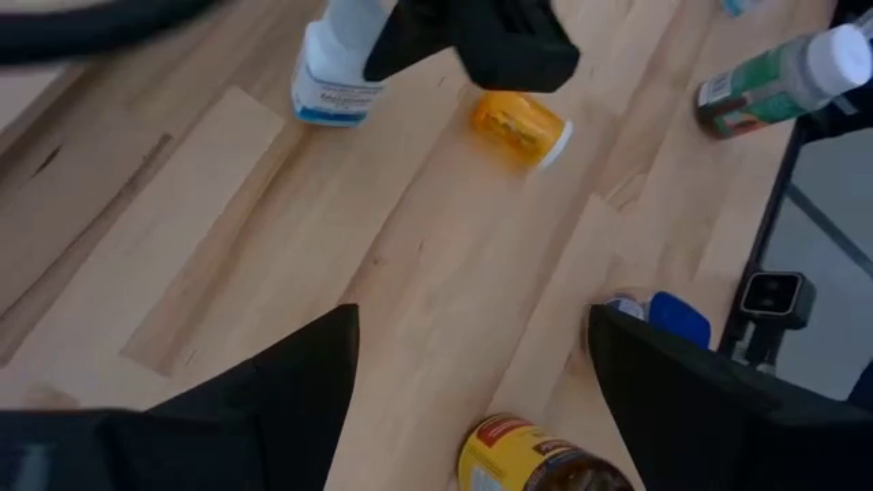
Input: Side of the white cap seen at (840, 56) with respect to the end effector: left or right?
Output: Right
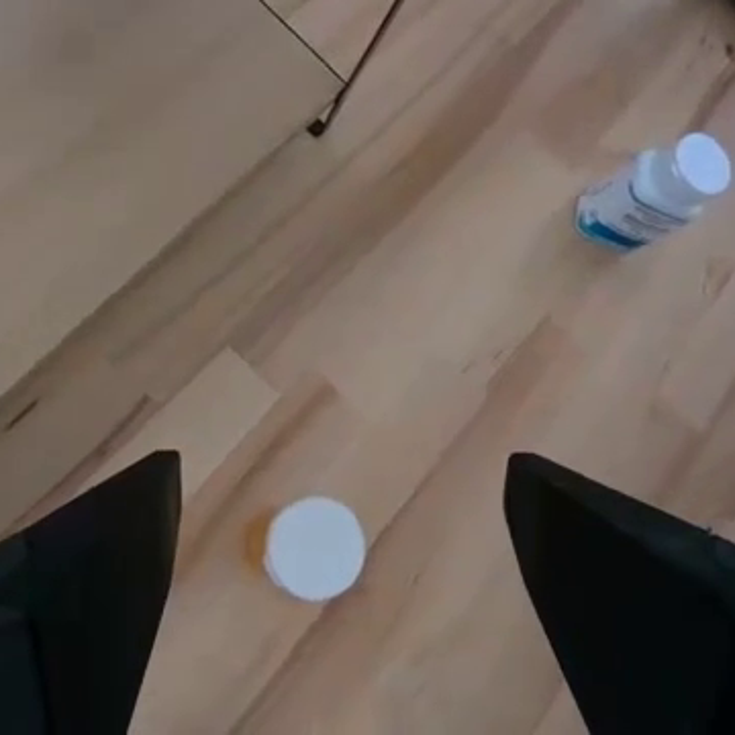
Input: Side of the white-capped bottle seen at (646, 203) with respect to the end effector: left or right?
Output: Right
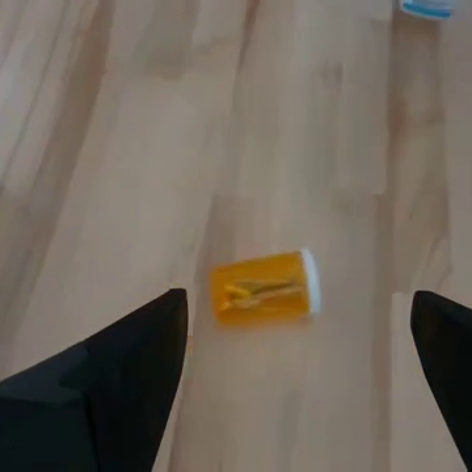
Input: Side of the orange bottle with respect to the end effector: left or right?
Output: Left
